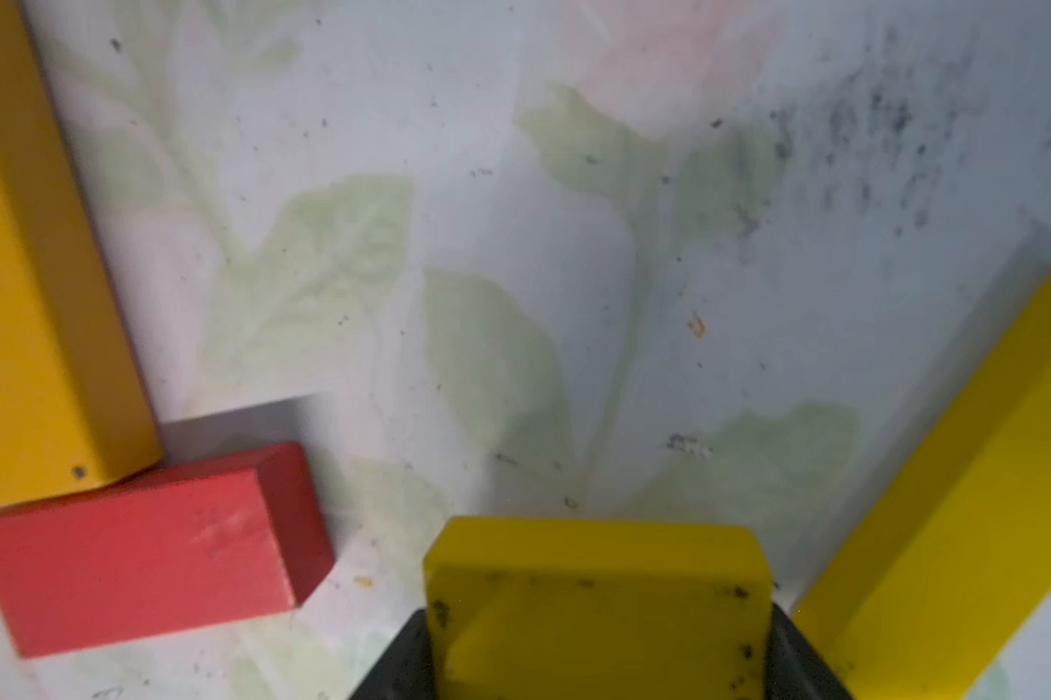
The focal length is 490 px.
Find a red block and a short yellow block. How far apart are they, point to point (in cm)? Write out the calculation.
Red block: pixel (193, 546), depth ≈ 9.5 cm
Short yellow block: pixel (582, 618), depth ≈ 8.3 cm
Gap in the image plane ≈ 7.7 cm
Depth gap = 9.5 − 8.3 = 1.2 cm
Straight-line distance = √(gap in the image plane² + depth gap²) = √(7.7² + 1.2²) = 7.8 cm
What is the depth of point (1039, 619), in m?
0.11
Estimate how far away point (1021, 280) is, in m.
0.10
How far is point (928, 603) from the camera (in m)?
0.10
